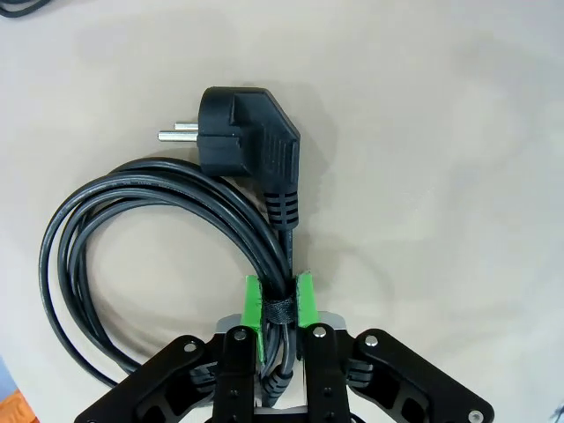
camera to the surface at [233, 259] distance pls
Give it in mm.
160 mm
The surface at [475, 118] is how far from the camera? Give it in mm.
133 mm
Is the surface at [243, 215] nearer to the camera than the surface at [258, 320], or the other way round?
the surface at [258, 320]
